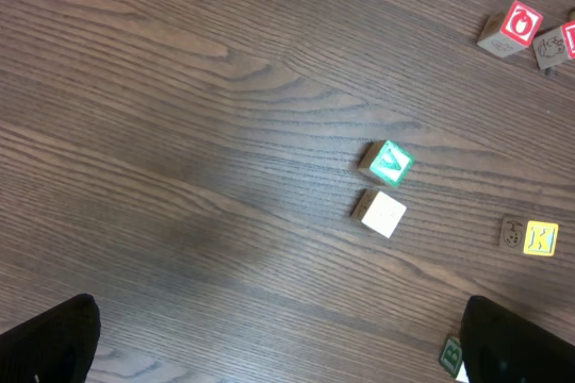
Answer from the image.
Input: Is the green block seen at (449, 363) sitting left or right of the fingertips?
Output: right
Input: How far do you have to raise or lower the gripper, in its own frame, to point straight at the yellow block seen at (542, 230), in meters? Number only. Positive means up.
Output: -0.091
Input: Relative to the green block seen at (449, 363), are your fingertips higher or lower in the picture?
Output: higher
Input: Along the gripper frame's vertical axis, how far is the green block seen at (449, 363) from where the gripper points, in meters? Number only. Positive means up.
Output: -0.207
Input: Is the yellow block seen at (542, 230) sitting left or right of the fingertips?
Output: right
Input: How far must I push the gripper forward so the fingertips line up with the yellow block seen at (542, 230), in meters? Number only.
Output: 0.187
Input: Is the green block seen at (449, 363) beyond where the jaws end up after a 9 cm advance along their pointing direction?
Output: yes
